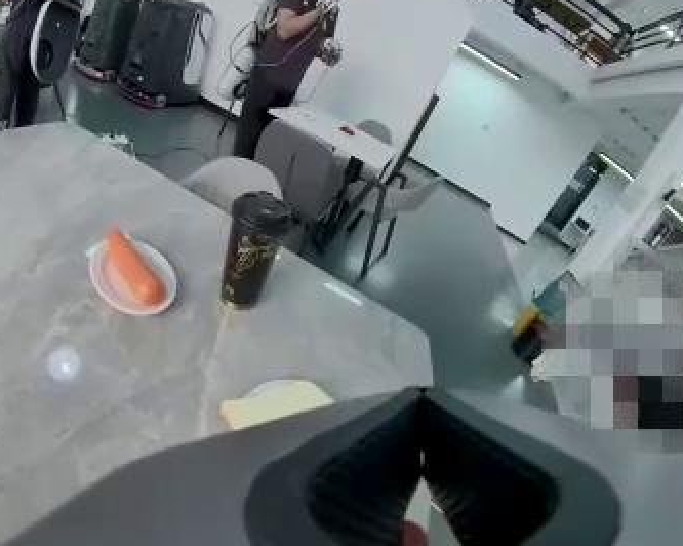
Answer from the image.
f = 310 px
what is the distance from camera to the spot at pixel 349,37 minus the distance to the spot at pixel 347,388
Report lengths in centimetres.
185 cm
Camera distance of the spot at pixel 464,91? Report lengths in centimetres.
389 cm
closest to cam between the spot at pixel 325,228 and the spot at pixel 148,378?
the spot at pixel 148,378
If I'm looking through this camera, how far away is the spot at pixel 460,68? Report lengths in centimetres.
375 cm
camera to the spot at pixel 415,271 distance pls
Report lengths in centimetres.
239 cm
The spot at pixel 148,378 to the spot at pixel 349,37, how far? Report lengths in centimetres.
298 cm
